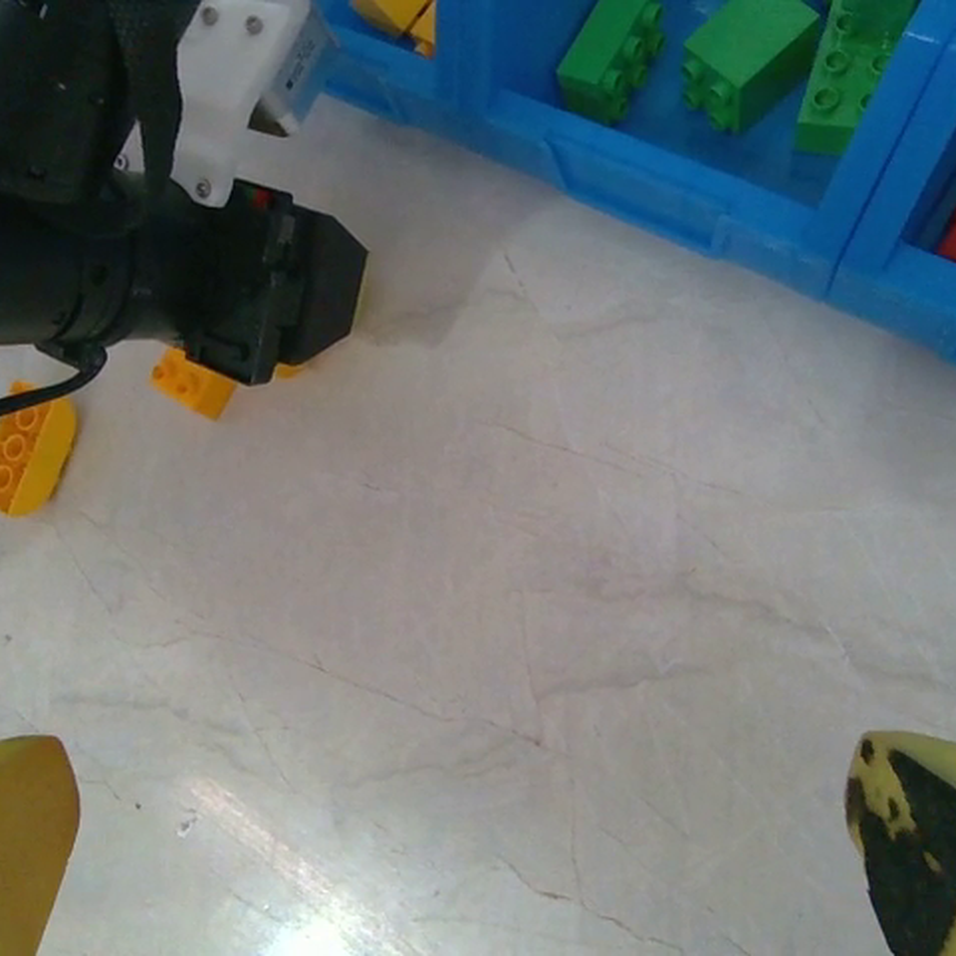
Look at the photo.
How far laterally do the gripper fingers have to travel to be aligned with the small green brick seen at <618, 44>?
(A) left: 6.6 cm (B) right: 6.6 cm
(B)
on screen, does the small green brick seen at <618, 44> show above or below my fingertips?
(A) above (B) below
(A)
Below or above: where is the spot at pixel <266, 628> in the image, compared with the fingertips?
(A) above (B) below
(A)
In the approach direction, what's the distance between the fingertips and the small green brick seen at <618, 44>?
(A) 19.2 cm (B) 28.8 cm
(B)
